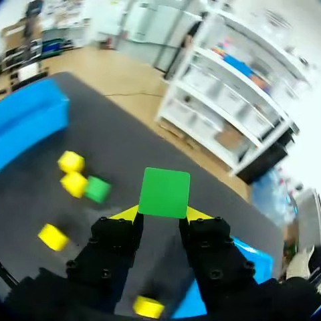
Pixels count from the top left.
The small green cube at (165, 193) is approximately 0.030 m in width.
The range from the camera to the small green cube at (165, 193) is 0.084 m.
